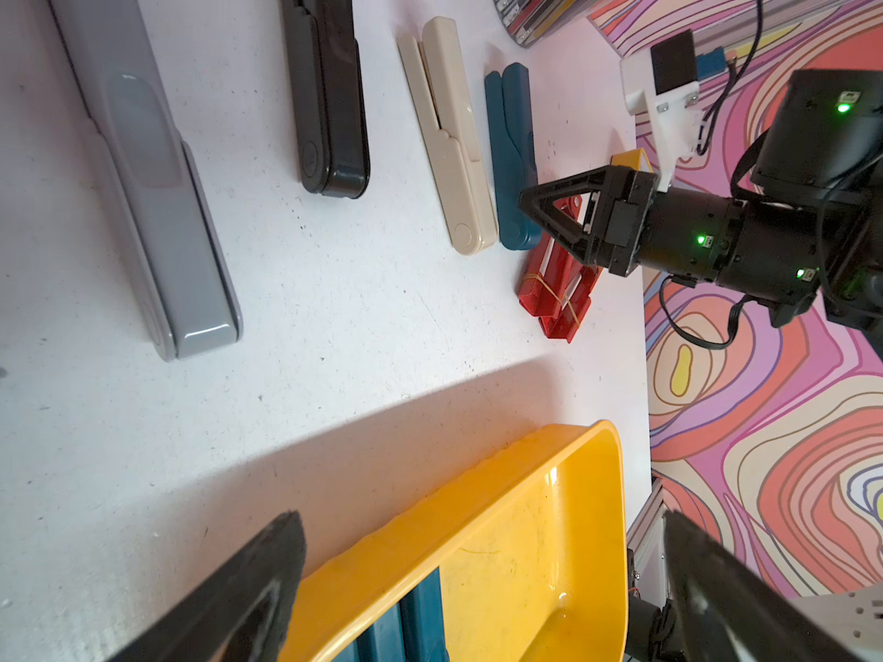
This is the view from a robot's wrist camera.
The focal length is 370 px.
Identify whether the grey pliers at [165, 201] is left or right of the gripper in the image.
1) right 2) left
2) left

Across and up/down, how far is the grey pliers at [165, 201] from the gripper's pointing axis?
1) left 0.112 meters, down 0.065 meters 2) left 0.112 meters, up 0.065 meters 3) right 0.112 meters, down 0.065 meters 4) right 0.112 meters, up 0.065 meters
2) left 0.112 meters, up 0.065 meters

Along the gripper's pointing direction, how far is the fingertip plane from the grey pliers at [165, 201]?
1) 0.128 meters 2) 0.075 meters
2) 0.075 meters

